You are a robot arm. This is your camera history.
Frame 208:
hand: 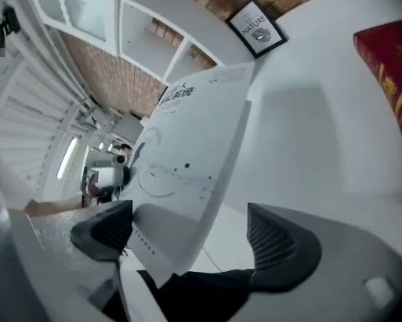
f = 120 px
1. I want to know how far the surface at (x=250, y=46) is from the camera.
~0.340 metres
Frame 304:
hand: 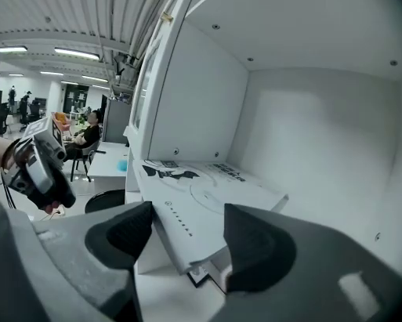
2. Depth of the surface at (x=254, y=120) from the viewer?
~0.294 metres
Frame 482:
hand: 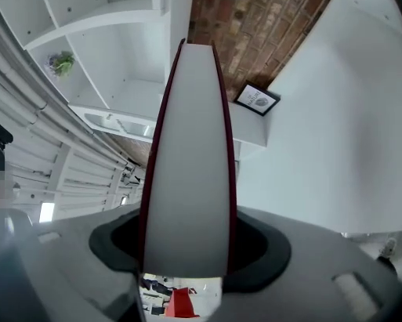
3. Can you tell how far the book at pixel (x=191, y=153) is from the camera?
~0.097 metres
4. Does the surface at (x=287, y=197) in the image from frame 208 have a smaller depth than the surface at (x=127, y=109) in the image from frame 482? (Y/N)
Y
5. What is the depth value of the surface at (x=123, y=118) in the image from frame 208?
~2.025 metres
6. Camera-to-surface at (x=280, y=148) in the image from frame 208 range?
~0.196 metres
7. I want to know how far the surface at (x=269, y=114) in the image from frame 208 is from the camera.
~0.243 metres
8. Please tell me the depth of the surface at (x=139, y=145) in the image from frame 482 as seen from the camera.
~1.864 metres
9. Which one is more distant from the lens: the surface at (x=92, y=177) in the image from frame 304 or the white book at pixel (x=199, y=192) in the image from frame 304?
the surface at (x=92, y=177) in the image from frame 304
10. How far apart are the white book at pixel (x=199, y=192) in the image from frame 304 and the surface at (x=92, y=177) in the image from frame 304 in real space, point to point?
~1.212 metres
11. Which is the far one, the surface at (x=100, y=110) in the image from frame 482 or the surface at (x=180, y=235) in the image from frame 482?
the surface at (x=100, y=110) in the image from frame 482
